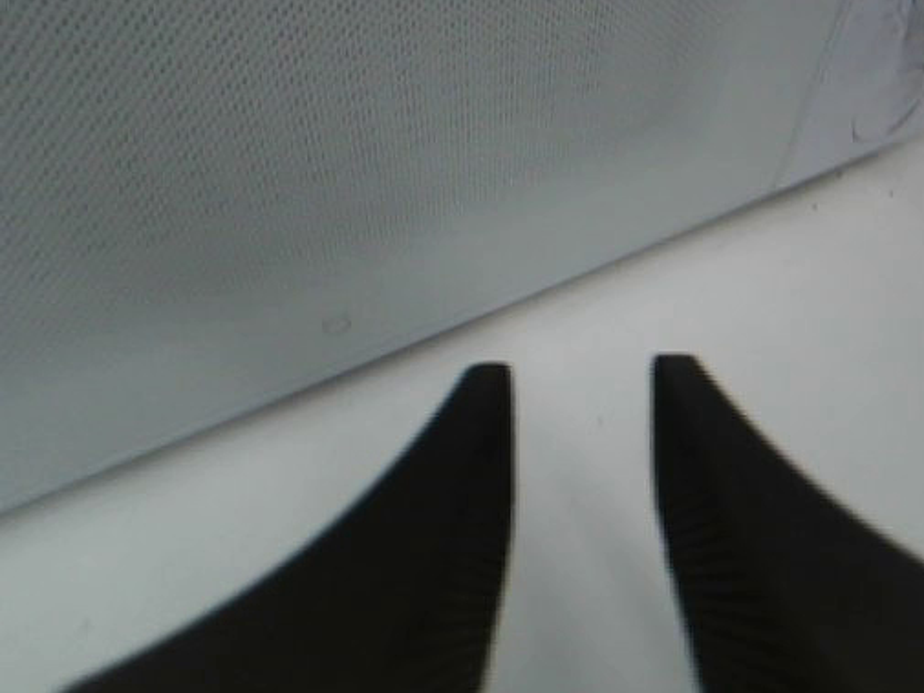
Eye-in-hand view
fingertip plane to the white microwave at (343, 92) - 4 inches
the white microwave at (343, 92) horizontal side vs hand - left
